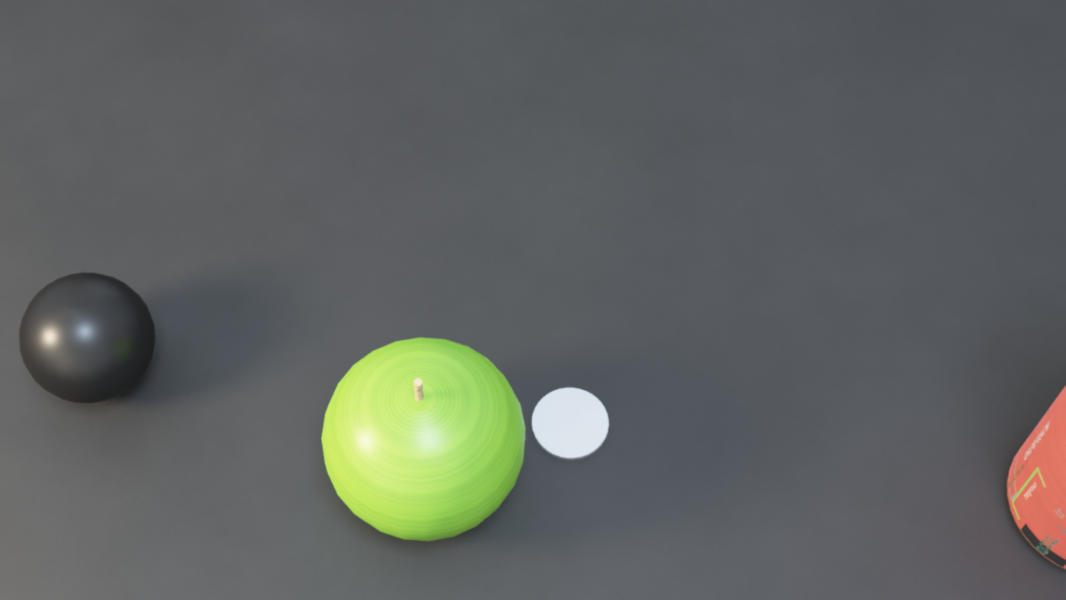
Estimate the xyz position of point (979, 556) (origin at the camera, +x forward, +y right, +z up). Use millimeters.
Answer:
(485, 143, -82)

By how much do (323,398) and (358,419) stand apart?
0.065m

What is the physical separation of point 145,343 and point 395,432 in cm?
10.0

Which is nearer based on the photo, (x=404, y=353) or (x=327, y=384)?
(x=404, y=353)

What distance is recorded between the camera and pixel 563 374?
515mm

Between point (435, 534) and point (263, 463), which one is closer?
point (435, 534)

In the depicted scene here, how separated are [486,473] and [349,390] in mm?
49

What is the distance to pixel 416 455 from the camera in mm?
441

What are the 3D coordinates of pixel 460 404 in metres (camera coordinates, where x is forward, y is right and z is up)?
(0.446, -0.021, -0.031)

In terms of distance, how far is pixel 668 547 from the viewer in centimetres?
48.5

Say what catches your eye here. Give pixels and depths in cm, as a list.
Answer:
- coin [569, 423]: 50.4 cm

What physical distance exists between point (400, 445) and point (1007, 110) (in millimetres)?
279

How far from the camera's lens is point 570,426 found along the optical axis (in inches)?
19.81

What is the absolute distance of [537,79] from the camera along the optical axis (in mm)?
577

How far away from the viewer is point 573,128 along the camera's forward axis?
22.27 inches

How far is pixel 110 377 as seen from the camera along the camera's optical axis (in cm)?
48.1

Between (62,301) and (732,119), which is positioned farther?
(732,119)

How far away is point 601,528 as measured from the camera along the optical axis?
1.600ft
